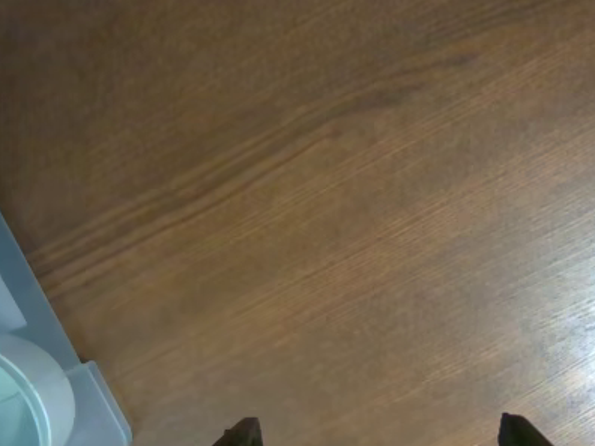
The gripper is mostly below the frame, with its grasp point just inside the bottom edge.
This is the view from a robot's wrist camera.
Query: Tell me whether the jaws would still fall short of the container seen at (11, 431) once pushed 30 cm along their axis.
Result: No.
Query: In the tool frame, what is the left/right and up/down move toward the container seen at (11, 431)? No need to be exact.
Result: The in-plane displacement from the gripper axis to the container seen at (11, 431) amounts to 24 cm to the left and 17 cm down.
